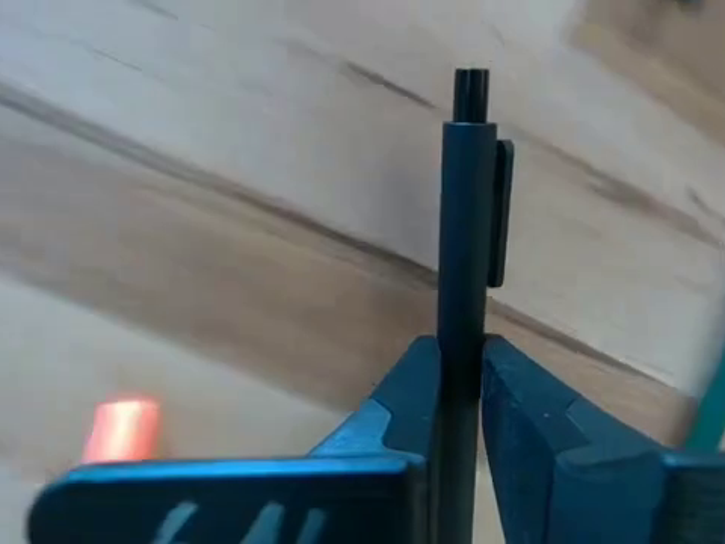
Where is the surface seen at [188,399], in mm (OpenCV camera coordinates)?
(-43, 32, 127)

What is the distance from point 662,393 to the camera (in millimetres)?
119

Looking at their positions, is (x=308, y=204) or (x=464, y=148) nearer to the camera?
(x=464, y=148)

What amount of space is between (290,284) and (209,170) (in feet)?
0.100

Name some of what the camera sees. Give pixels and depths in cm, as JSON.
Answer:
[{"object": "black pen", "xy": [464, 212], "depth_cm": 9.0}]

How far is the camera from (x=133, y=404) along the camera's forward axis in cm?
12.8

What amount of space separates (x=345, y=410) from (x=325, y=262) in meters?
0.039

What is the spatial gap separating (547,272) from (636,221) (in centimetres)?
2.3

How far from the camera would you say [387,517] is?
3.6 centimetres

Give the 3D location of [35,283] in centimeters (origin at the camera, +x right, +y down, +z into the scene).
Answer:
(-7.4, 0.3, 12.0)

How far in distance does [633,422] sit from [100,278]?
136 millimetres

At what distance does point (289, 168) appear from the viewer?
0.108 metres

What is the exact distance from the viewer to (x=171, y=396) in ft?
0.417

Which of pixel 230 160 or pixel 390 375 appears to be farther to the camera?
pixel 230 160

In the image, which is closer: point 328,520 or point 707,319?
point 328,520

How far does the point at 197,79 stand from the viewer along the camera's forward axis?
0.104 meters

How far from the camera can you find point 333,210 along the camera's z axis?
109 millimetres

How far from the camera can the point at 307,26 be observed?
0.326ft
